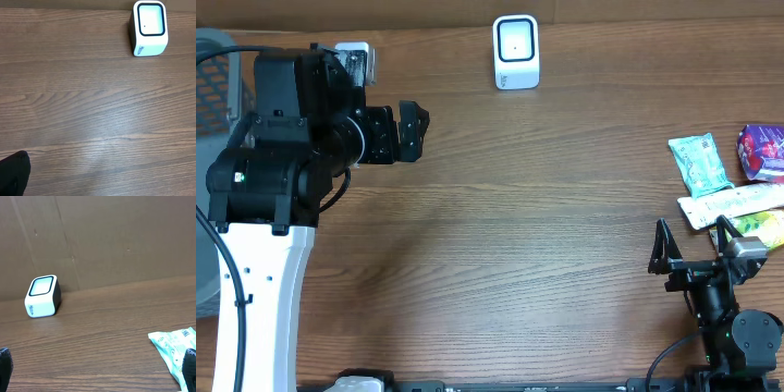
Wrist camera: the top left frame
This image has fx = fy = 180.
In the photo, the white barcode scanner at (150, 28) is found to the right of the gripper.
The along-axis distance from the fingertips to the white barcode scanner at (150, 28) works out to 0.41 meters.
